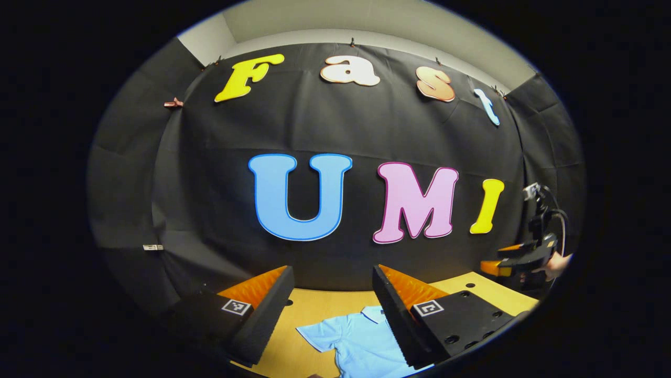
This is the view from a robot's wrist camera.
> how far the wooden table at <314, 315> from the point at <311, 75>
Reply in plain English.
Roughly 39.8 inches.
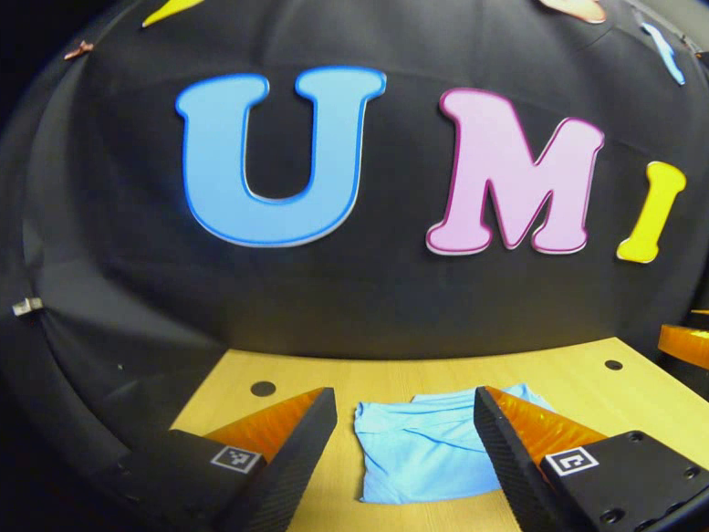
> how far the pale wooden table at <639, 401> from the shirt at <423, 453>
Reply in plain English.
Roughly 22.2 inches.
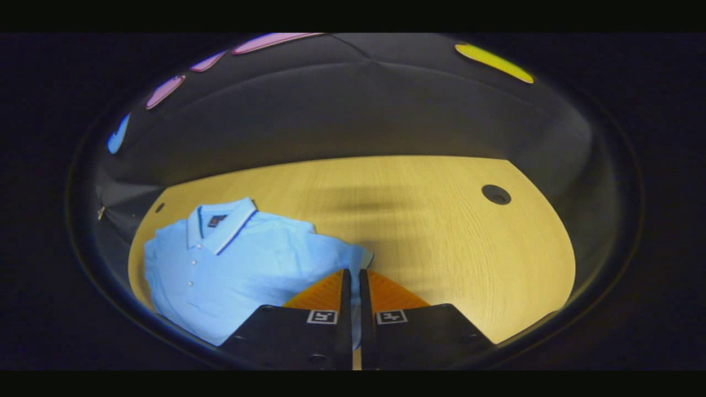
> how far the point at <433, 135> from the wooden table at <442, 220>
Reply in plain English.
Roughly 7.7 inches.
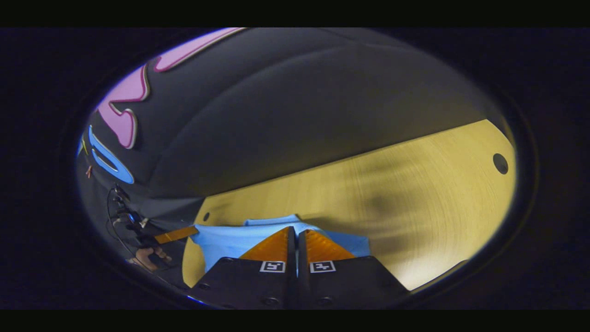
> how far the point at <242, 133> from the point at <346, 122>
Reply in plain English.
Roughly 6.3 inches.
